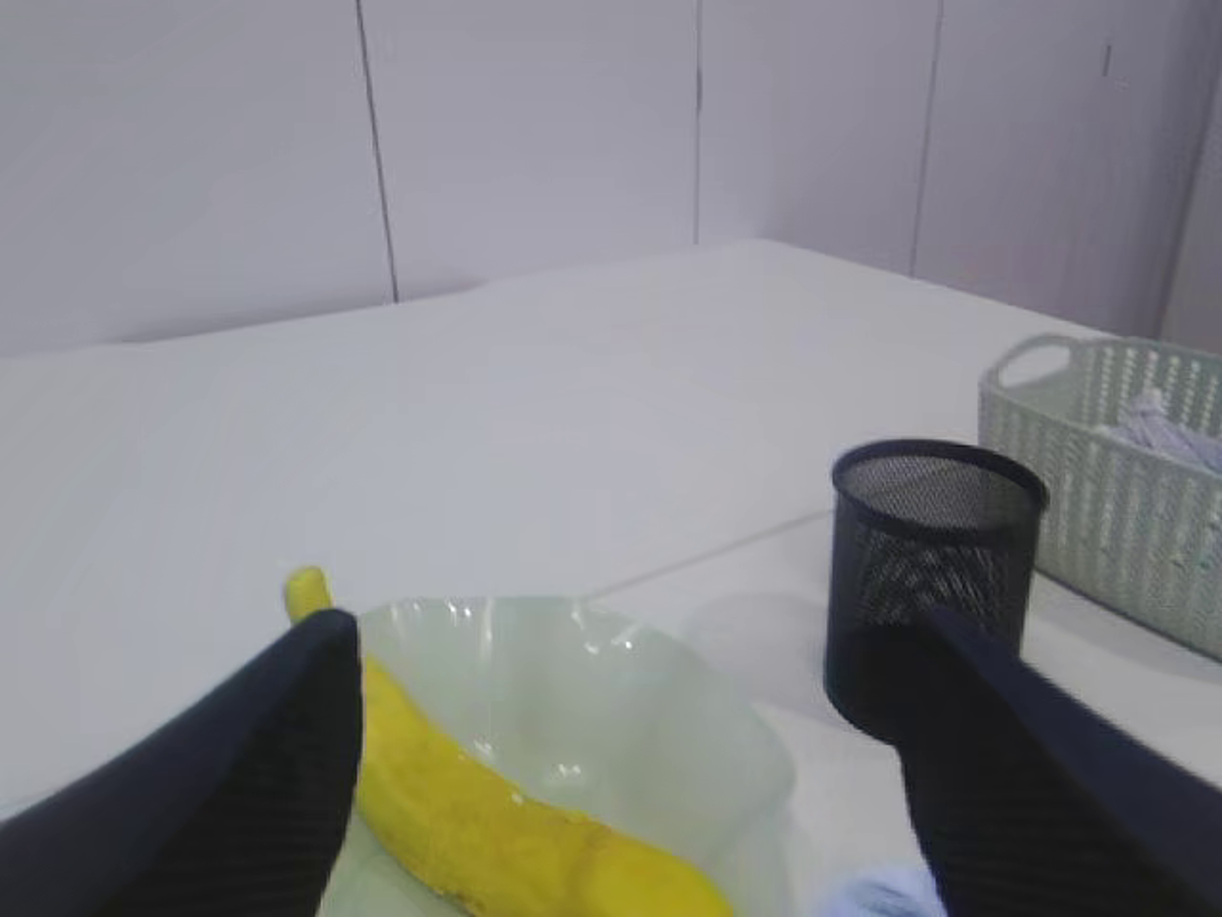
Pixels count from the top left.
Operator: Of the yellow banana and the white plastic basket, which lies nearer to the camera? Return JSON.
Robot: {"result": "yellow banana"}
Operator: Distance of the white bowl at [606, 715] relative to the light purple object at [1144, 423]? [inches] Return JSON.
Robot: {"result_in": 14.5}
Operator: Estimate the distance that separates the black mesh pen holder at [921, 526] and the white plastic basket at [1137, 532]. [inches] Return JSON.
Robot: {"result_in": 6.4}
